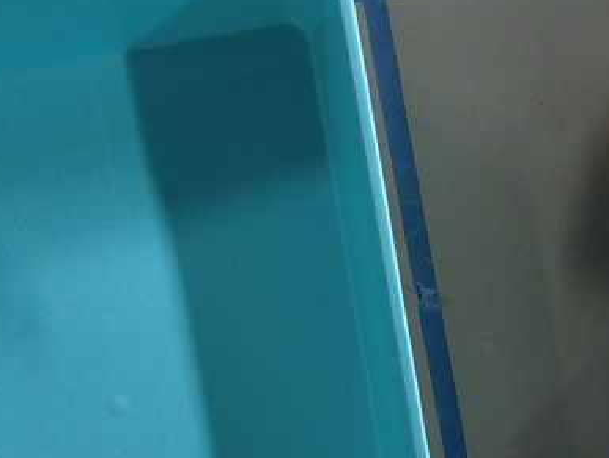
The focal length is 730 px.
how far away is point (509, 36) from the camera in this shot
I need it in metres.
0.322 m

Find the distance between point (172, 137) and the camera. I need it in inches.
12.7 in

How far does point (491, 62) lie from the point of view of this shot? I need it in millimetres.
322 mm

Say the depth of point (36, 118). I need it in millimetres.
324 mm

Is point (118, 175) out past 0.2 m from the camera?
yes

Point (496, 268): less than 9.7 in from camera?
no

